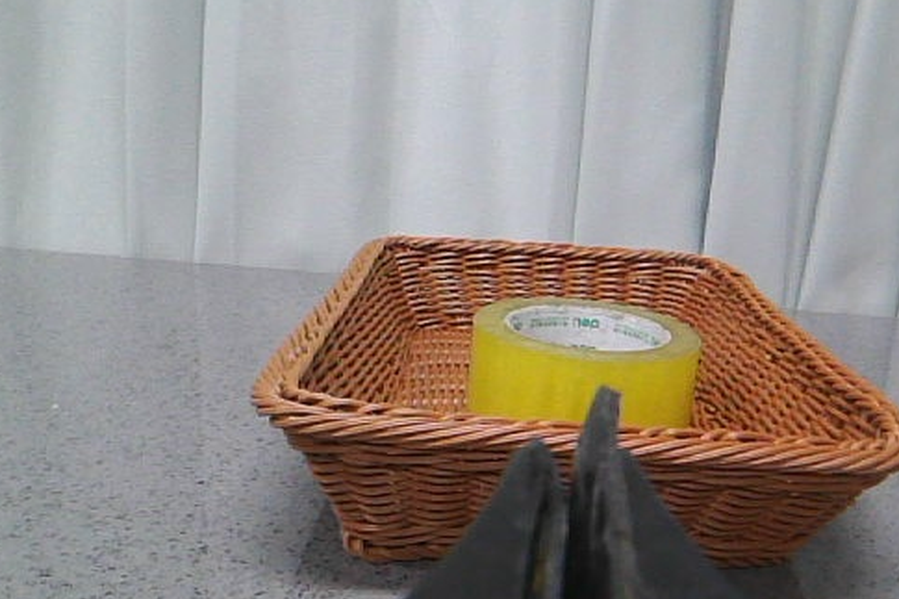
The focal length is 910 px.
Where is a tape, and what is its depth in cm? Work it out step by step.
Location: (545, 351)
Opposite edges: (473, 354), (695, 368)
Size in pixels = √((695 − 473)² + (368 − 354)²) = 222 px
True size ≈ 10.3 cm
Distance from the camera = focal length × true size / size in pixels = 910 × 10.3 / 222 = 42.2 cm
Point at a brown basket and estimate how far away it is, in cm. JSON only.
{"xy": [772, 440], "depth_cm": 31.6}
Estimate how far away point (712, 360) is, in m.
0.533
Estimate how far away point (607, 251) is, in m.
0.625
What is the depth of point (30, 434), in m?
0.420
